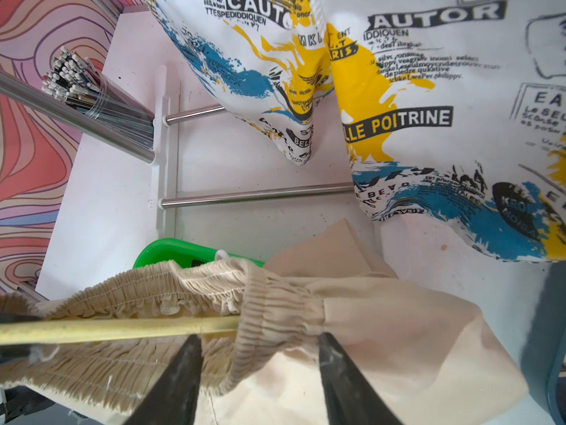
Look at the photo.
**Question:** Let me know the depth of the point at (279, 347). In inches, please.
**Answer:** 4.2

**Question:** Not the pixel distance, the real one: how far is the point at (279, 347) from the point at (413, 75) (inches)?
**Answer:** 7.6

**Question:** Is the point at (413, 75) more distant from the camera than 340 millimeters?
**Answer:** no

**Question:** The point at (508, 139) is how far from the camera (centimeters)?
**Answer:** 17.5

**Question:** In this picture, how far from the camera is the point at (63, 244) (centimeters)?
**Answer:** 51.9

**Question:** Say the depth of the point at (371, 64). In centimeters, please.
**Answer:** 18.9

